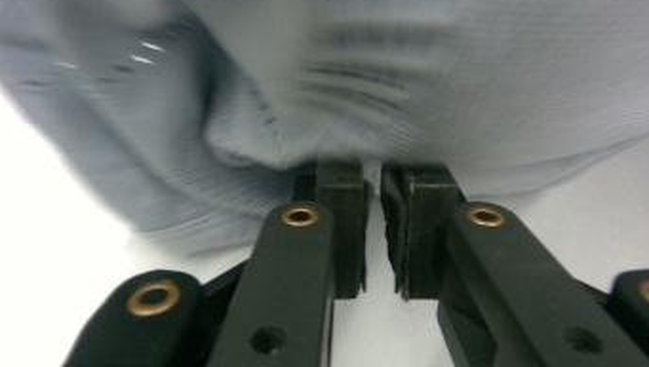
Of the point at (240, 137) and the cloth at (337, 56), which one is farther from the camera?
The point at (240, 137) is further away.
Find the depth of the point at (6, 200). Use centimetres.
It's about 16.7 centimetres away.
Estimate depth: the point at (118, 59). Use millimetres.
91 millimetres from the camera.
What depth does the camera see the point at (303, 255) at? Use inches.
It's roughly 2.6 inches from the lens.
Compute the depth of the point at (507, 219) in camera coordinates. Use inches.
Approximately 2.9 inches.
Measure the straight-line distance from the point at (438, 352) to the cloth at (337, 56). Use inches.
3.5 inches or so.
